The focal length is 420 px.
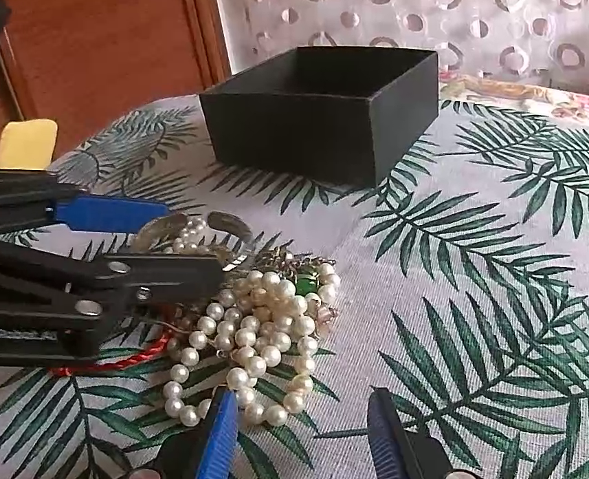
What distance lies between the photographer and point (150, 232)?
8.35 inches

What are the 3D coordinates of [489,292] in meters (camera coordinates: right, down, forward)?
(0.084, 0.021, 0.168)

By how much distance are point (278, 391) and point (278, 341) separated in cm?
1.9

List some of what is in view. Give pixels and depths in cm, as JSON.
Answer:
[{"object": "box", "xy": [326, 121], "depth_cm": 23.5}, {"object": "cuff", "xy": [225, 223], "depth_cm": 23.9}, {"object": "pearls", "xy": [257, 334], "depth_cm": 15.5}]

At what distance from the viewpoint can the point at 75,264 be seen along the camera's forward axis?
12.3 centimetres

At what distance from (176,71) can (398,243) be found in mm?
1280

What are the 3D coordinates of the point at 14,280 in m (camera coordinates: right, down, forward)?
(-0.081, 0.009, 0.103)

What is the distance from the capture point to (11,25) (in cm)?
70.9

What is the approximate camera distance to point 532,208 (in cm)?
21.1

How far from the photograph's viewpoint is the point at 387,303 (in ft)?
0.57

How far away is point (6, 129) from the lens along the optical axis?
1.813 feet

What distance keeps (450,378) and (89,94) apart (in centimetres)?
111.7

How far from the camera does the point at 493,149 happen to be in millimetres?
270

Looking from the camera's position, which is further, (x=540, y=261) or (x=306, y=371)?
(x=540, y=261)

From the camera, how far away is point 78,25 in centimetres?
89.1

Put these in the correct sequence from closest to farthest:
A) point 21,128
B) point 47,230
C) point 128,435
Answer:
point 128,435
point 47,230
point 21,128

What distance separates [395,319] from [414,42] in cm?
209.7

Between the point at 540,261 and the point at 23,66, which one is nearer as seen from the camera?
the point at 540,261
